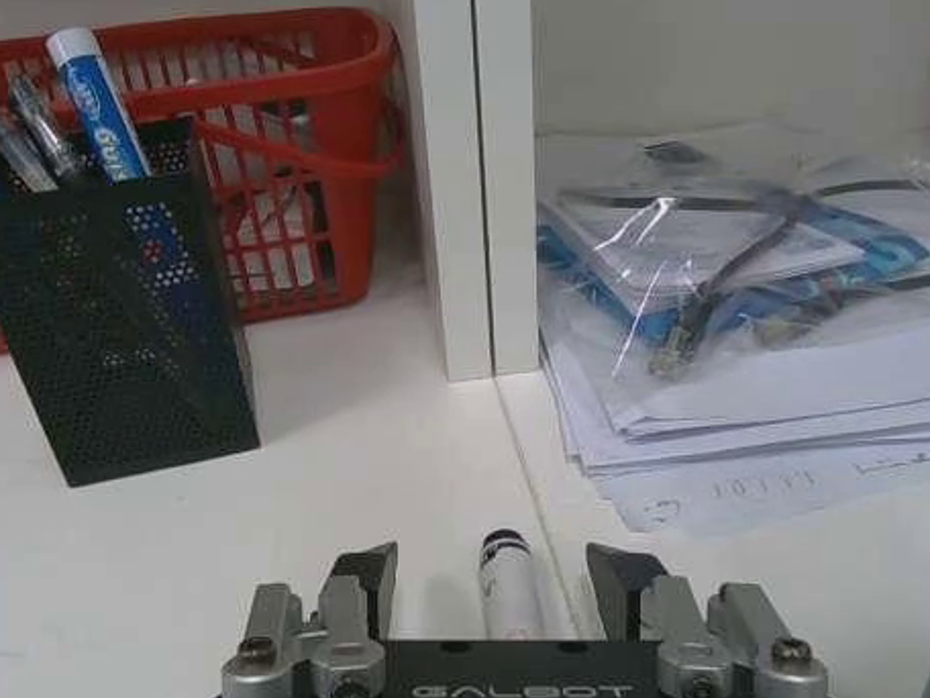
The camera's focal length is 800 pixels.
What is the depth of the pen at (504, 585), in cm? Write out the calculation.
Real size ≈ 1.7 cm
Opposite edges: (479, 589), (538, 582)
Size in the image = √((538 - 479)² + (589 - 582)²) = 59 px
Distance from the camera = focal length · real size / size in the image = 800 · 1.7 / 59 = 23.1 cm
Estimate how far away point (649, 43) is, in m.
0.502
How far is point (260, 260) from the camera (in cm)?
36.9
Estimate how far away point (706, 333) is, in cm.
31.1
